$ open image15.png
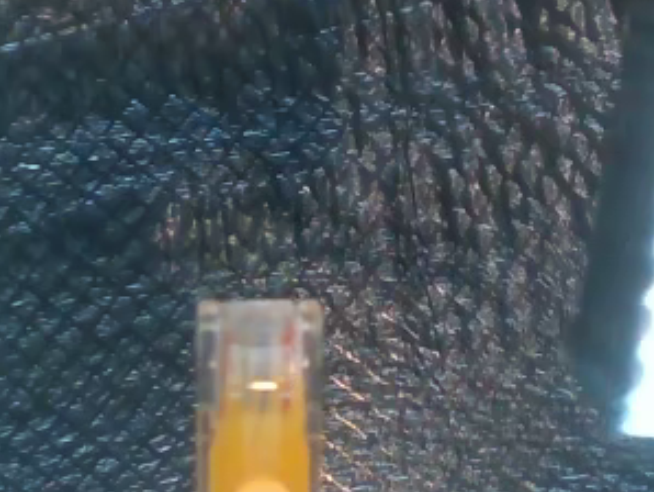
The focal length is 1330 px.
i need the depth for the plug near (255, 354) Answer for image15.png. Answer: 130 mm
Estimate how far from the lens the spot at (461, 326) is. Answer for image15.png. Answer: 448 mm
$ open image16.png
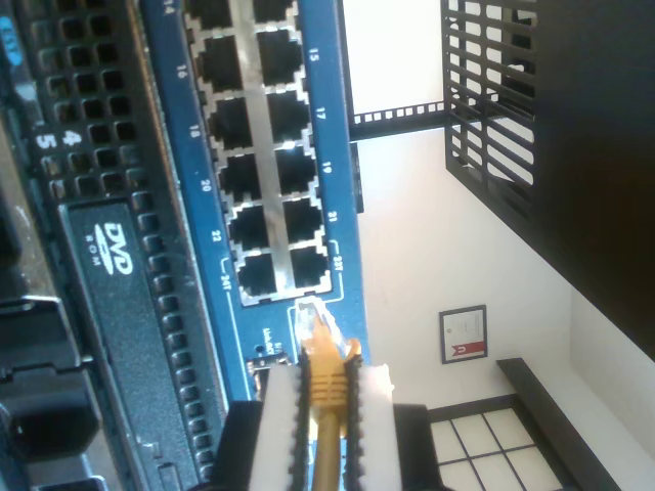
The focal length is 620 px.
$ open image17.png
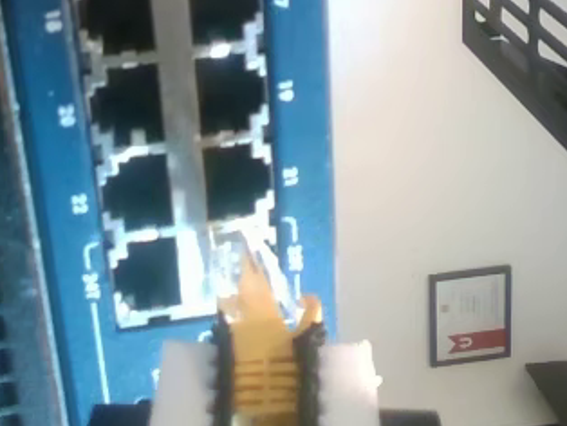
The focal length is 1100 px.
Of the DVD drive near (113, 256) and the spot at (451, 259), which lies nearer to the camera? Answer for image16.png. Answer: the DVD drive near (113, 256)
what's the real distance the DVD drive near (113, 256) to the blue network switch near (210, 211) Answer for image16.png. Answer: 26 mm
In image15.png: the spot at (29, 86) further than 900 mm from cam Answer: no
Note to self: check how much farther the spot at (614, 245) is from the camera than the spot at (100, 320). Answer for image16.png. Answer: 182 mm
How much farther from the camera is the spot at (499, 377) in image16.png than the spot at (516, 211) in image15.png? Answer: 4611 mm
